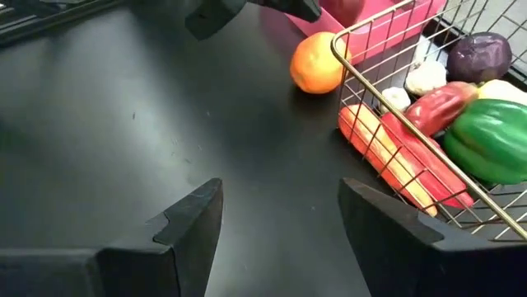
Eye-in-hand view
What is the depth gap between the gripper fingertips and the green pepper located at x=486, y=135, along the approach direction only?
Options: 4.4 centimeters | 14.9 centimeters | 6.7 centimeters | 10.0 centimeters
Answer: 14.9 centimeters
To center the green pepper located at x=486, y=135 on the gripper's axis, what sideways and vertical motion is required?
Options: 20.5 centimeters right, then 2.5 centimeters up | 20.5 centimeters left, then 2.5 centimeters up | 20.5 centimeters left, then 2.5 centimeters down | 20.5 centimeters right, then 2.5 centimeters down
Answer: 20.5 centimeters right, then 2.5 centimeters down
